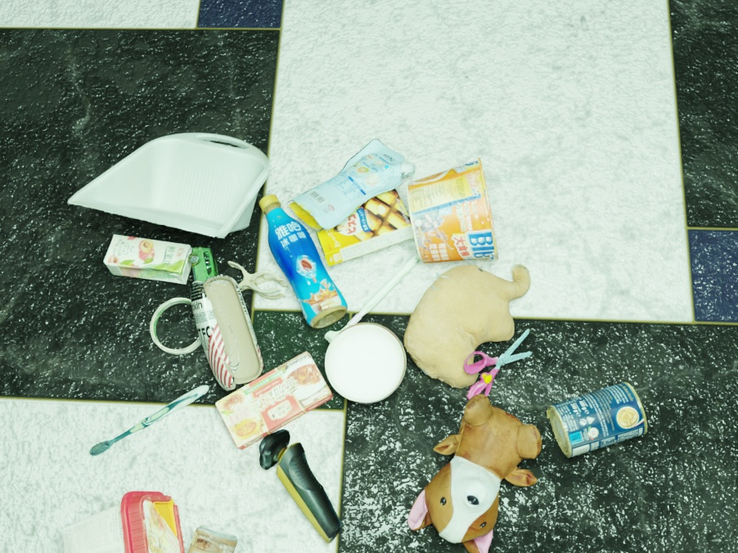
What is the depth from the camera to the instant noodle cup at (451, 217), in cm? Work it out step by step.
Edge pixels: (443, 171), (460, 260)
True span across the view ≈ 13.2 cm
Apparent span = √((460 - 443)² + (260 - 171)²) = 91 px
Focal length ≈ 750 px
Distance from the camera = focal length · true span / apparent span = 750 · 13.2 / 91 = 108.8 cm
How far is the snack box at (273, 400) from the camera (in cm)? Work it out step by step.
Edge pixels: (226, 426), (321, 372)
True span across the view ≈ 15.7 cm
Apparent span = √((321 - 226)² + (426 - 372)²) = 109 px
Distance from the camera = focal length · true span / apparent span = 750 · 15.7 / 109 = 108.0 cm
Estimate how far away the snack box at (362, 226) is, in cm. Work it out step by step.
Edge pixels: (320, 242), (408, 212)
True span across the view ≈ 14.0 cm
Apparent span = √((408 - 320)² + (242 - 212)²) = 93 px
Distance from the camera = focal length · true span / apparent span = 750 · 14.0 / 93 = 112.9 cm
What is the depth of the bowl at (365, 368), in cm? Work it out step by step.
Edge pixels: (324, 361), (406, 361)
True span across the view ≈ 11.7 cm
Apparent span = 406 - 324 = 82 px
Distance from the camera = focal length · true span / apparent span = 750 · 11.7 / 82 = 107.0 cm
